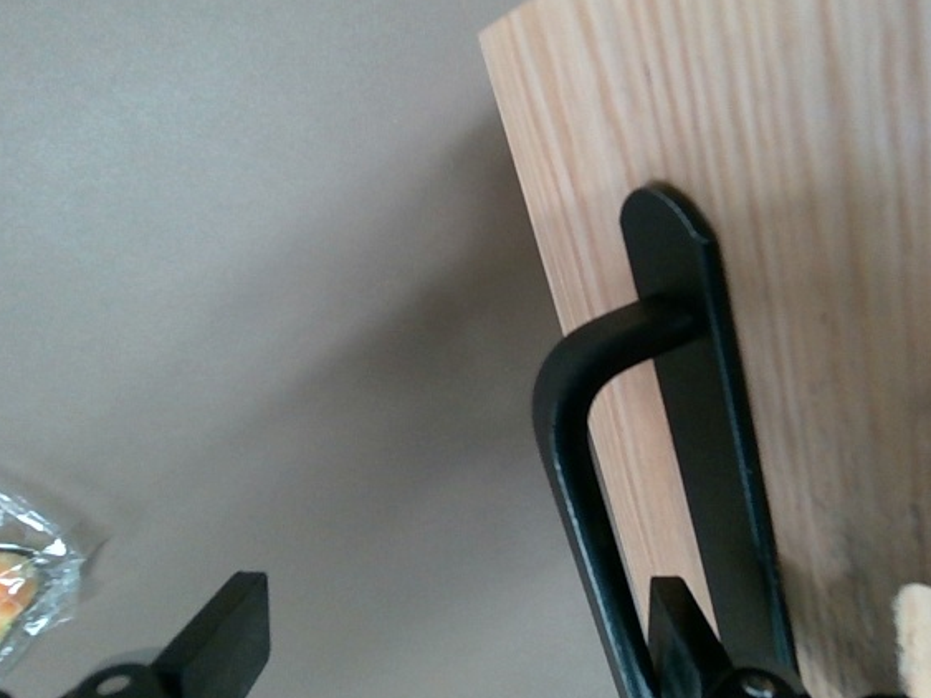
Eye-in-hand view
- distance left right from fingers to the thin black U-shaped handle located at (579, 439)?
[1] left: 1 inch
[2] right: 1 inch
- [2] right: 1 inch
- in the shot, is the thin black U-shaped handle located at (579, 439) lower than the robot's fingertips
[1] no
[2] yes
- [1] no
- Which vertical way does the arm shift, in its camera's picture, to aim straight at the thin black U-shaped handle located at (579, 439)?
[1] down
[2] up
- [2] up
